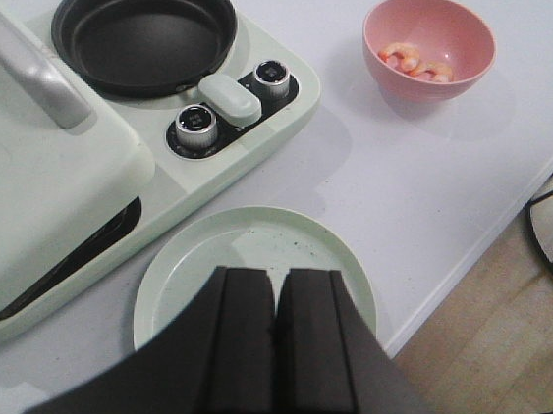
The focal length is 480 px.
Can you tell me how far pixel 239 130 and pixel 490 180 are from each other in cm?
25.0

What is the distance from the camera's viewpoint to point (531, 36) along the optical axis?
1.914 feet

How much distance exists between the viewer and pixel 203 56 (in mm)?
460

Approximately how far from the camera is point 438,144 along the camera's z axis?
0.489 metres

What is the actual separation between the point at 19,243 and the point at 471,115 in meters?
0.440

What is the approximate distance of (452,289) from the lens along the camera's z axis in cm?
41.5

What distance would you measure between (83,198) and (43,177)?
0.096ft

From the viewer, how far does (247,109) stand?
1.203 feet

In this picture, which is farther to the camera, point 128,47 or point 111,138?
point 128,47

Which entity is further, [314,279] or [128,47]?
[128,47]

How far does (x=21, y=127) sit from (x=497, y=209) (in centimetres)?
40.2

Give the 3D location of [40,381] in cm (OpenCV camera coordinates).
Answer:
(-17.1, 12.6, 35.6)

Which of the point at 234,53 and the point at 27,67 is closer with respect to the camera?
the point at 27,67

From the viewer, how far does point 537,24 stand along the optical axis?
0.596m

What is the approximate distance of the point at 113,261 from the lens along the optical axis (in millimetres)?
361

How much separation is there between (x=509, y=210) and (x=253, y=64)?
276 millimetres

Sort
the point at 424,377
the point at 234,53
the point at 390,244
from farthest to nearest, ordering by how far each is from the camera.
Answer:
the point at 424,377 > the point at 234,53 > the point at 390,244

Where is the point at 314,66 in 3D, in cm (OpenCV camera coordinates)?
(4.3, -15.9, 54.0)

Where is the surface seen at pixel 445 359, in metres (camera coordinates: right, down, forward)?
(0.416, 0.376, 1.204)

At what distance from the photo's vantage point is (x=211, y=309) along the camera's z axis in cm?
9.4

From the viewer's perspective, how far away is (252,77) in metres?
0.423

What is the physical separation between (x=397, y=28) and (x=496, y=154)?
177 mm

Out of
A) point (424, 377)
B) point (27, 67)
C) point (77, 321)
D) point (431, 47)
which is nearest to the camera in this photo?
point (27, 67)
